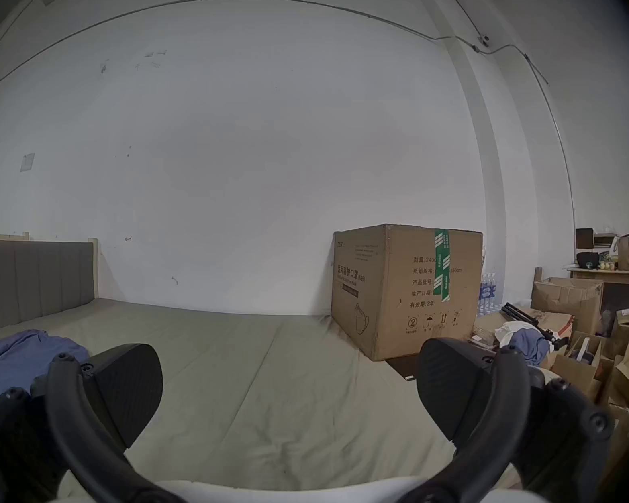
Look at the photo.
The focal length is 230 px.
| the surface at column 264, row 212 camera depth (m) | 1.3 |
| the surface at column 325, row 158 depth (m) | 1.3 |
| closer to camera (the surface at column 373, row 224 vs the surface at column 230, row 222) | surface at column 230, row 222 |
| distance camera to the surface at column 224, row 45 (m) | 1.1 |
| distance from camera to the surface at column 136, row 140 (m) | 1.0 |
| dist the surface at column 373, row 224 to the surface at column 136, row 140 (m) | 1.7 |
